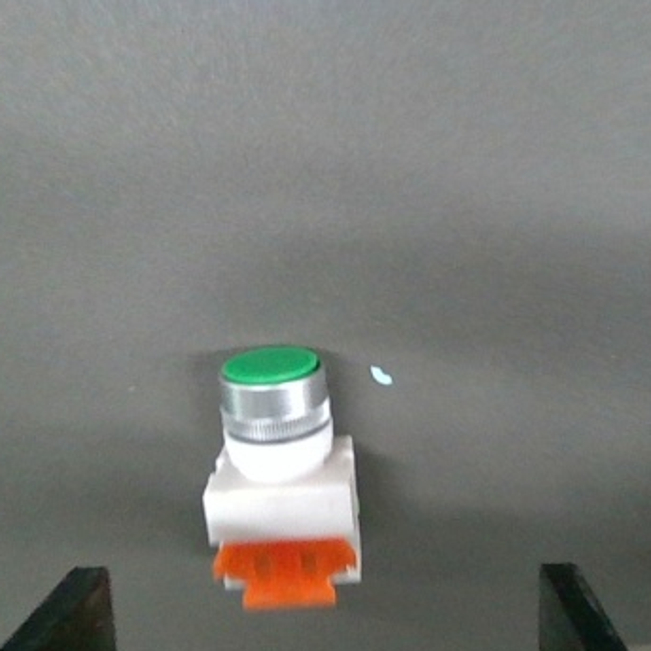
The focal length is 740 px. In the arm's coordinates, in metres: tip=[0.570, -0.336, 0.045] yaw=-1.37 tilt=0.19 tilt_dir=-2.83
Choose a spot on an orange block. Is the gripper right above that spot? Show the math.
Orange block: at (286, 574)
Spot straight below the gripper: (332, 559)
Gap right in the image: about -0.012 m
Gap up in the image: about -0.004 m
Image right, in the arm's axes = (cos(yaw), sin(yaw)) = (cos(-1.37), sin(-1.37)) = (0.199, -0.980)
Image up, in the arm's axes = (-sin(yaw), cos(yaw)) = (0.980, 0.199)
Move = gap right * image right + gap up * image up = -0.012 * (0.199, -0.980) + (-0.004) * (0.980, 0.199) = (-0.006, 0.011) m
Target = tip + move = (0.570, -0.336) + (-0.006, 0.011) = (0.564, -0.325) m
Length of the move = sqrt((-0.006)^2 + 0.011^2) = 0.013 m
Lined up (within 0.02 m)? 0.013 < 0.02, so yes
